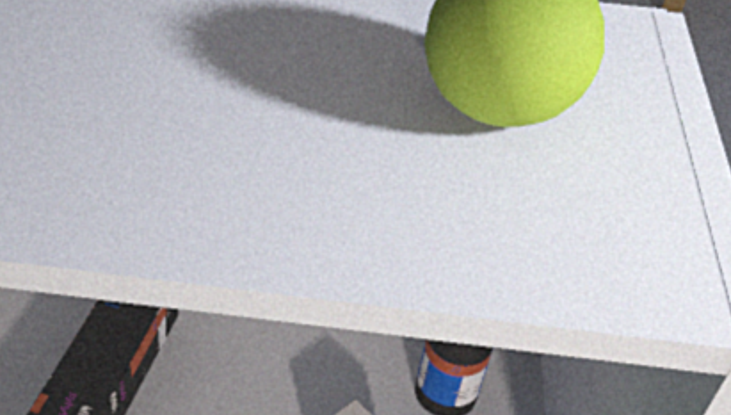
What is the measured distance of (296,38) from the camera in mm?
533

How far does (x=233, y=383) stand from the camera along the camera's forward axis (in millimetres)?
705

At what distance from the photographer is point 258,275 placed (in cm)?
41.1

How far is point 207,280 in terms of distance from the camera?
40.6cm

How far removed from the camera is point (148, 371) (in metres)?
0.70

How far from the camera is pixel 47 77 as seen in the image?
1.602 feet
